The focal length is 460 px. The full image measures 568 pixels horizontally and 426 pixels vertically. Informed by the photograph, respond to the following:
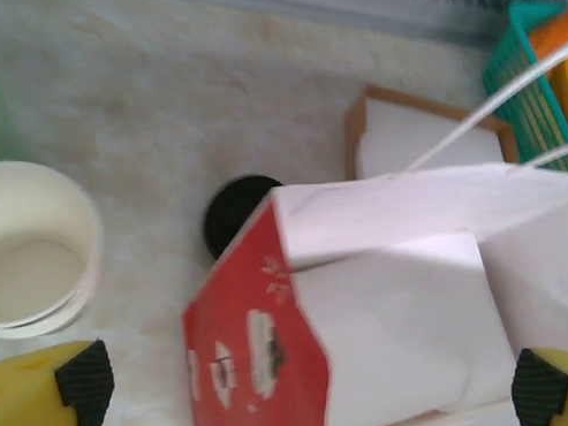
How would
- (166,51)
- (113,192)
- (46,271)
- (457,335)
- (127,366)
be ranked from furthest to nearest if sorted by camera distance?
(166,51) → (113,192) → (127,366) → (46,271) → (457,335)

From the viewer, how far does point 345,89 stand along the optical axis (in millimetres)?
556

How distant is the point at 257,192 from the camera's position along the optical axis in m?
0.431

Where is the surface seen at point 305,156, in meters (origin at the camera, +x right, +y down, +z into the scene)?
(0.025, -0.064, 0.502)

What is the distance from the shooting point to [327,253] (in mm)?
316

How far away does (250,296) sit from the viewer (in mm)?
217

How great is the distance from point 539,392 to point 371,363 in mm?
226

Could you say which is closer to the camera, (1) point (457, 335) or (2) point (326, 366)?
(2) point (326, 366)

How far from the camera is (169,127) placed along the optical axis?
1.518 feet

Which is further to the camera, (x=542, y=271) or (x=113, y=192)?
(x=113, y=192)

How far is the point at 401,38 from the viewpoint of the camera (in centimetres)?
62.3

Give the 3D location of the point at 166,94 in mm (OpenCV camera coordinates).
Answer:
(-121, -123, 474)

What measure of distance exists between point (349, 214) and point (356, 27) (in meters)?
0.451

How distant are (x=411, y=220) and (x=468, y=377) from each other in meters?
0.121

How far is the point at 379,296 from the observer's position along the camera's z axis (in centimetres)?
31.9

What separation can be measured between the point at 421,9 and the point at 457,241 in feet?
1.492

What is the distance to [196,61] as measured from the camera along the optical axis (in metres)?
0.500

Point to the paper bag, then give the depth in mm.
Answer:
[409,302], 319 mm

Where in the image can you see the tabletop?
(156,94)
